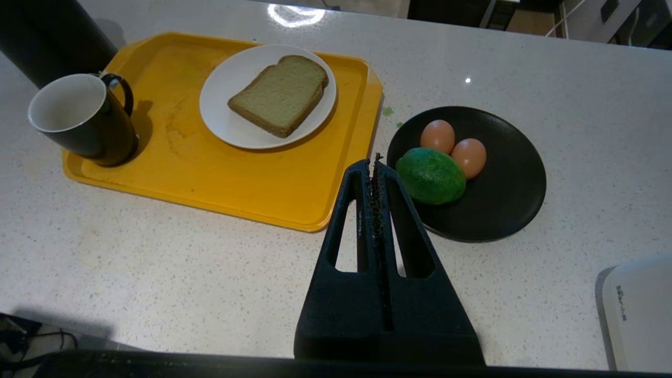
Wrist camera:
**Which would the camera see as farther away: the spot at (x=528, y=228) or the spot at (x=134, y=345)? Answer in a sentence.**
Looking at the spot at (x=528, y=228) and the spot at (x=134, y=345), the one further back is the spot at (x=528, y=228).

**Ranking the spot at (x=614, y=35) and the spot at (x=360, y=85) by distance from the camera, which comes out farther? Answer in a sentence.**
Between the spot at (x=360, y=85) and the spot at (x=614, y=35), the one that lies farther from the camera is the spot at (x=614, y=35).

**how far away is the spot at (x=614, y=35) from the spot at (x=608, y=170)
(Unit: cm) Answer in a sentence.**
The segment joining the spot at (x=608, y=170) and the spot at (x=614, y=35) has a length of 130.8 cm.

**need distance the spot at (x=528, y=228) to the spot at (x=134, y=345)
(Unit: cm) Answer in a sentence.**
The spot at (x=528, y=228) and the spot at (x=134, y=345) are 47.7 cm apart.

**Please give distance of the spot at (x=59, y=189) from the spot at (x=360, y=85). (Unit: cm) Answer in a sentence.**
The spot at (x=59, y=189) and the spot at (x=360, y=85) are 45.2 cm apart.

